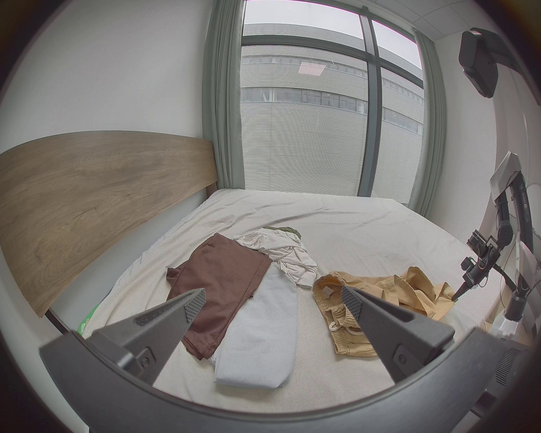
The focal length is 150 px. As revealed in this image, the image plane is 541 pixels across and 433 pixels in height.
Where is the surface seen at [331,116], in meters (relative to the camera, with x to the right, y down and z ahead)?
(0.628, -1.028, 1.251)

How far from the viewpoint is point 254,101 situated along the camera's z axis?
1211 millimetres

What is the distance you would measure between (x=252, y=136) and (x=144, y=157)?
1.08 metres

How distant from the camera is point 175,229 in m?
0.65

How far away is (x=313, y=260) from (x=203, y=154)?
111.5 cm

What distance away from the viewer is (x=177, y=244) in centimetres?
53.4

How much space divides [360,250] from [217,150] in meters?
1.35

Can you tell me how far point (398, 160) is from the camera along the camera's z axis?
1.28 meters

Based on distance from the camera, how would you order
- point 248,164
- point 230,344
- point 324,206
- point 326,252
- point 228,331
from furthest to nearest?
1. point 248,164
2. point 324,206
3. point 326,252
4. point 228,331
5. point 230,344

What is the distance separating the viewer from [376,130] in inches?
45.49

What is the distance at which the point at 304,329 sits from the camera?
0.29 metres

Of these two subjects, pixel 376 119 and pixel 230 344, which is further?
pixel 376 119

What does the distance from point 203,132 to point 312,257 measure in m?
1.39

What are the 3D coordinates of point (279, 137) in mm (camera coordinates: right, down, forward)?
(93, -790, 1351)

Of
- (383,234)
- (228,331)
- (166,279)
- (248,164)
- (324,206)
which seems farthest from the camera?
(248,164)

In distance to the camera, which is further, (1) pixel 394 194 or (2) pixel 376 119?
(1) pixel 394 194

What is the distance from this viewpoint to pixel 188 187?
34.30 inches

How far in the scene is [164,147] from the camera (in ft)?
2.01

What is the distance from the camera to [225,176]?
1345mm

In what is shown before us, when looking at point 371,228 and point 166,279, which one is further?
point 371,228

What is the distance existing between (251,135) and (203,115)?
0.50m

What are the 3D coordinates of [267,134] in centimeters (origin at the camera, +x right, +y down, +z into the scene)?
(-2.8, -81.9, 134.1)

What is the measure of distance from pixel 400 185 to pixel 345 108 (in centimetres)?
111.1
